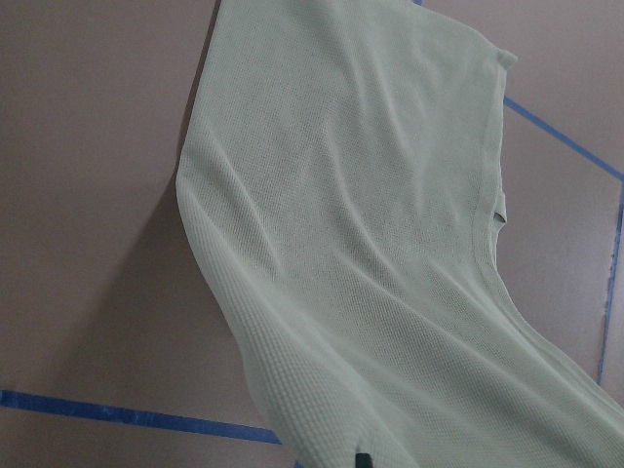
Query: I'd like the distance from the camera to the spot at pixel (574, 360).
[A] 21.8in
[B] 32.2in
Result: A
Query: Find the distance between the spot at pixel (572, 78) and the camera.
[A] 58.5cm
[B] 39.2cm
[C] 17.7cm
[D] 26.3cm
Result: A
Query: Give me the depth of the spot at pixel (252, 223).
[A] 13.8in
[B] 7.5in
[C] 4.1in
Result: A
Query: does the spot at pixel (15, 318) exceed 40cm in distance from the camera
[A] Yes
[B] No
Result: B
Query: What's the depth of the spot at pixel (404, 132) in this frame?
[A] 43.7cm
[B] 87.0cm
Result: A
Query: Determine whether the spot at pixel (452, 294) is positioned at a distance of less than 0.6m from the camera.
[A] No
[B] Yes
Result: B
